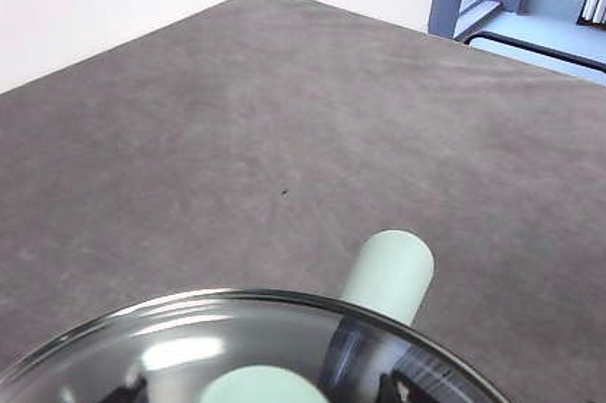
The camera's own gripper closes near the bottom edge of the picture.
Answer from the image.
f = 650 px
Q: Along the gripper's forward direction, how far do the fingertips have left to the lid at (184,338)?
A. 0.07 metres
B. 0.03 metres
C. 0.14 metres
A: A
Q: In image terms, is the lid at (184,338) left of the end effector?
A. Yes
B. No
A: A
